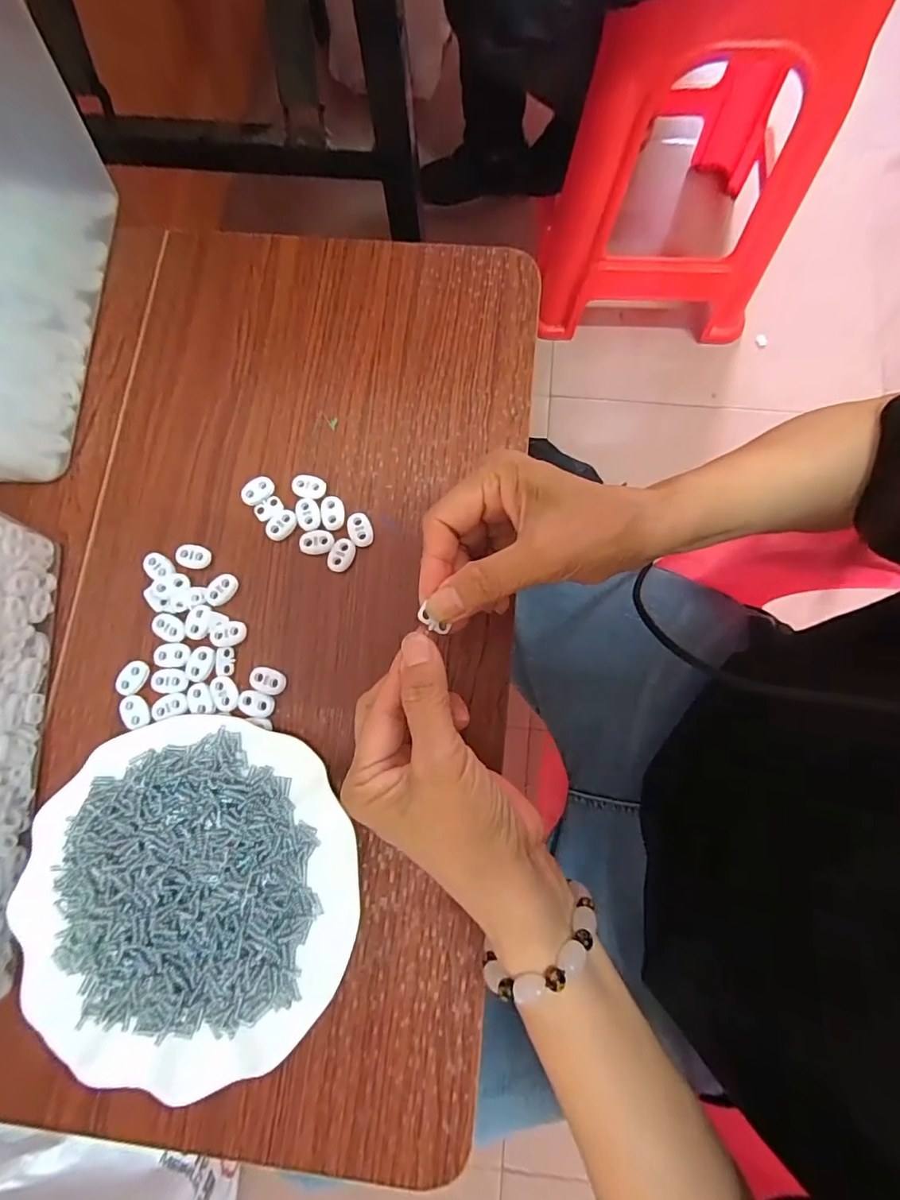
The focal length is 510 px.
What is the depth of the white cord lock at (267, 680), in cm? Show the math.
Endpoints: (248, 682), (286, 682)
Actual size ~ 2.4 cm
Apparent size = 286 - 248 = 38 px
Distance = focal length * actual size / apparent size = 510 * 2.4 / 38 = 32.2 cm
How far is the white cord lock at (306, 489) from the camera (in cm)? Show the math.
Endpoints: (291, 487), (327, 487)
Actual size ~ 2.4 cm
Apparent size = 327 - 291 = 36 px
Distance = focal length * actual size / apparent size = 510 * 2.4 / 36 = 34.0 cm
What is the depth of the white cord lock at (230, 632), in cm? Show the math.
Endpoints: (209, 631), (247, 631)
Actual size ~ 2.5 cm
Apparent size = 247 - 209 = 38 px
Distance = focal length * actual size / apparent size = 510 * 2.5 / 38 = 33.6 cm
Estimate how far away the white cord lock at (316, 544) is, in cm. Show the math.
Endpoints: (298, 542), (335, 542)
Actual size ~ 2.4 cm
Apparent size = 335 - 298 = 37 px
Distance = focal length * actual size / apparent size = 510 * 2.4 / 37 = 33.1 cm
